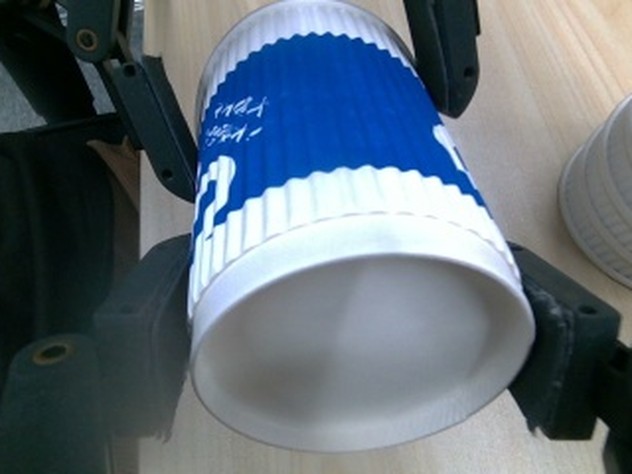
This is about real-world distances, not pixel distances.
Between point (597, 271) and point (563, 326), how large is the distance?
0.127m

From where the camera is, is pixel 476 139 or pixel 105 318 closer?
pixel 105 318

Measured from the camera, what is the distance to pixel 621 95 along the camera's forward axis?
0.200 meters

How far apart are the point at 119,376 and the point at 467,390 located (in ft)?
0.190

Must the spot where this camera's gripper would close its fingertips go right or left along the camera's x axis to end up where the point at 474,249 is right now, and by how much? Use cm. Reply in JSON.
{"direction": "right", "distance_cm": 1.8}

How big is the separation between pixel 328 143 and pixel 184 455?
14.0 cm

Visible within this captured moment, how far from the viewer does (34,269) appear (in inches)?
8.75

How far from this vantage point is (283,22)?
90 mm

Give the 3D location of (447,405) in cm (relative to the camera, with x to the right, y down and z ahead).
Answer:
(2.4, 3.1, 7.9)

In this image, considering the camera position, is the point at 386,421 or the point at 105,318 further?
the point at 386,421

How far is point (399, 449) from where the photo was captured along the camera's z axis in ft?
0.501

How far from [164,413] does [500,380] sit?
0.055m

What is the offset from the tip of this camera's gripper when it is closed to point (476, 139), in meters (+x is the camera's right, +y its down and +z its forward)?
(0.069, -0.050, 0.084)

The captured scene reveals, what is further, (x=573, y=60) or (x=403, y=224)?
(x=573, y=60)

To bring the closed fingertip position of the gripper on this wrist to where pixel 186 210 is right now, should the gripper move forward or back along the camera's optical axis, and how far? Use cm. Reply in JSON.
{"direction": "forward", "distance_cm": 7.6}

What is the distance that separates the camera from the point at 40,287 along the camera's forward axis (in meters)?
0.218

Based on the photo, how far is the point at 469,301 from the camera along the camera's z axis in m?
0.065

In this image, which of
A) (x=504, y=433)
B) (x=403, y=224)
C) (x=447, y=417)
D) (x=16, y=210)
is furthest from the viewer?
(x=16, y=210)

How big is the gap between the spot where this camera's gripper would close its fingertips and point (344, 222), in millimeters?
57

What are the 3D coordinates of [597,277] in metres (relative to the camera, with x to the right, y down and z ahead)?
(0.109, 0.016, 0.171)

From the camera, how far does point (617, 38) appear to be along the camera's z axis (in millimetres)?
211

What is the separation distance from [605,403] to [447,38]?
88 mm

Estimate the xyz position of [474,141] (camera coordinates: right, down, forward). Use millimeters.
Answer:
(71, -43, 196)

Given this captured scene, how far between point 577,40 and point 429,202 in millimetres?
209

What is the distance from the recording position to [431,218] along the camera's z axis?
0.193 ft

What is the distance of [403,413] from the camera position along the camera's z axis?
81 millimetres

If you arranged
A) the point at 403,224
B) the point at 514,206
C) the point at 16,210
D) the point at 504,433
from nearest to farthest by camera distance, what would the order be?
1. the point at 403,224
2. the point at 504,433
3. the point at 514,206
4. the point at 16,210
